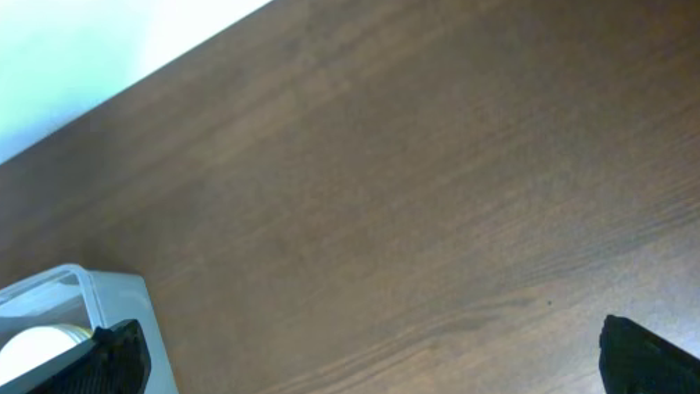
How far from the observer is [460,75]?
0.455 m

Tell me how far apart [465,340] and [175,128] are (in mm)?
391

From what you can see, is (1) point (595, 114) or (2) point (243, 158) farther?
(2) point (243, 158)

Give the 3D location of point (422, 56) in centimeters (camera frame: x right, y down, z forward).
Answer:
(7.6, -14.9, 46.8)

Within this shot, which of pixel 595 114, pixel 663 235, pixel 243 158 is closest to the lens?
pixel 663 235

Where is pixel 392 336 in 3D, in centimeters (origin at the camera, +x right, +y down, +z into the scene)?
(4.1, 13.2, 43.2)

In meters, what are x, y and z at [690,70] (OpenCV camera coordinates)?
(0.319, -0.118, 0.403)

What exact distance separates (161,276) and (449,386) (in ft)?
1.054

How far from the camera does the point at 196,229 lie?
500 mm

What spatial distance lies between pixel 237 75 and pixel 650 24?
17.06 inches

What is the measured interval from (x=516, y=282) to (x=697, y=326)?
0.150 meters

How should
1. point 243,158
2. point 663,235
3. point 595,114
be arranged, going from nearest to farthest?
point 663,235, point 595,114, point 243,158

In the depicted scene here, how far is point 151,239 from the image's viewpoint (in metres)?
0.511

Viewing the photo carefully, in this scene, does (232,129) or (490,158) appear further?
(232,129)

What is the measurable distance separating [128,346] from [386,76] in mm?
422

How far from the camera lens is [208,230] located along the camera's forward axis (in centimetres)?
49.6

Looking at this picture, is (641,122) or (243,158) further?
(243,158)

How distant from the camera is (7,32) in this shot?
429 mm

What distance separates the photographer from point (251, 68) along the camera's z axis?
51.5 cm

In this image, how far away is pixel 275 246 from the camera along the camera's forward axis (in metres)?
0.474

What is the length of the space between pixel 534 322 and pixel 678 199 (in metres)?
0.169

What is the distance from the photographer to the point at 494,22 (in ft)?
1.492

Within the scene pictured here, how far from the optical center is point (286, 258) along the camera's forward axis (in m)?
0.469
